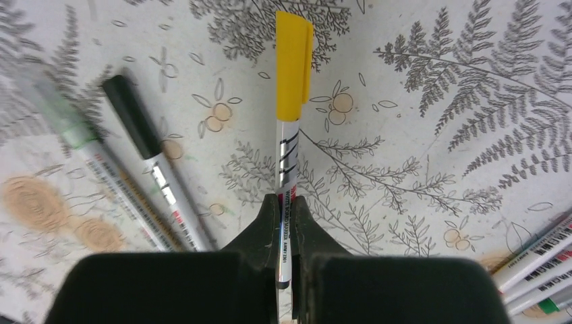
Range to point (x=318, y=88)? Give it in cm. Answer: I'd estimate 14.2 centimetres.
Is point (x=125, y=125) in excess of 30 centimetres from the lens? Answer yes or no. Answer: No
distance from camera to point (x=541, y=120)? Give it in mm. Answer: I'd say 144 millimetres.
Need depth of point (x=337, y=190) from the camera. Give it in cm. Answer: About 16.4 centimetres from the camera.
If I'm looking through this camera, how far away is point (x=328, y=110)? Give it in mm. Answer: Maybe 146 millimetres.
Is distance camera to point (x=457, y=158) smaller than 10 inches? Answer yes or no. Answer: Yes
